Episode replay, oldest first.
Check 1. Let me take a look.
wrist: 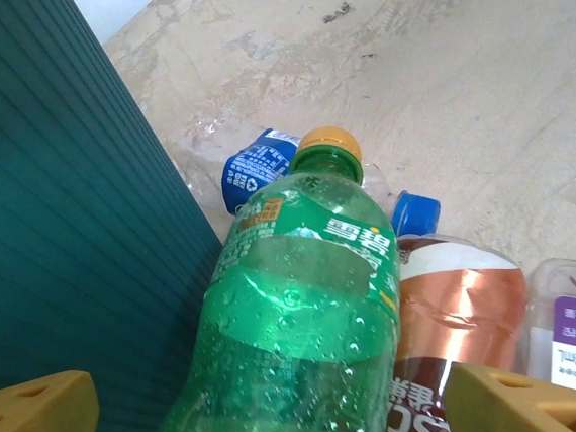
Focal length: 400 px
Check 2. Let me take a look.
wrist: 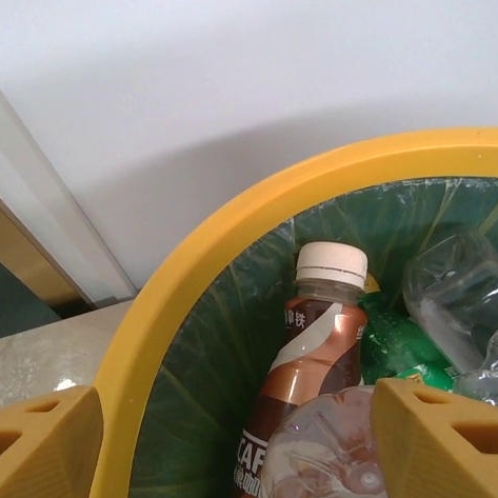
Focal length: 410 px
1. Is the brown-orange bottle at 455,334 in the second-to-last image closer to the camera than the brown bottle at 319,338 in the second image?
yep
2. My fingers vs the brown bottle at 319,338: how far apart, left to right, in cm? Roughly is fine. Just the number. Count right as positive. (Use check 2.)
4
